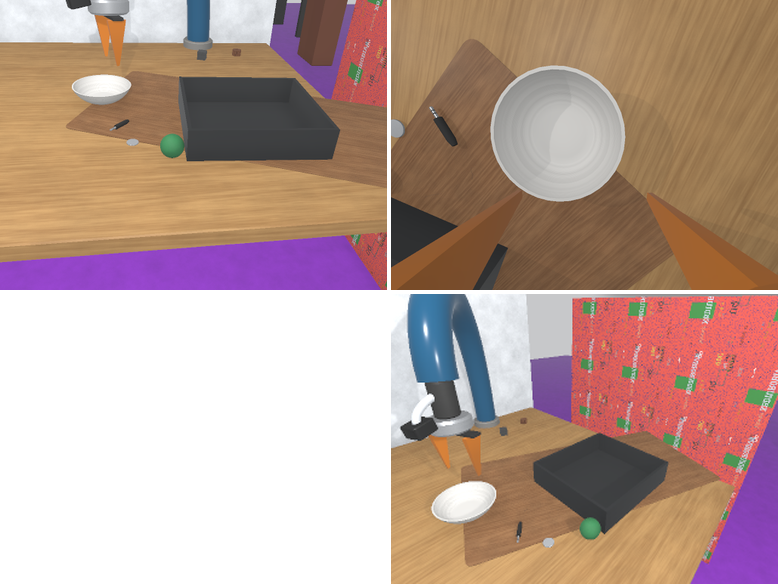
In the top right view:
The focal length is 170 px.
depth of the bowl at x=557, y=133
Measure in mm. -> around 179 mm
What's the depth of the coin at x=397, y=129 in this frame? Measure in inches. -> around 7.7 in
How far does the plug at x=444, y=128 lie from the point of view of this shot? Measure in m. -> around 0.185 m
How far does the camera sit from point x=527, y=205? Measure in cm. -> around 20.1 cm
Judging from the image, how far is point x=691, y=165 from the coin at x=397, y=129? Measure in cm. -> around 32.8 cm
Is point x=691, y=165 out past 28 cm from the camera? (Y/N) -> N
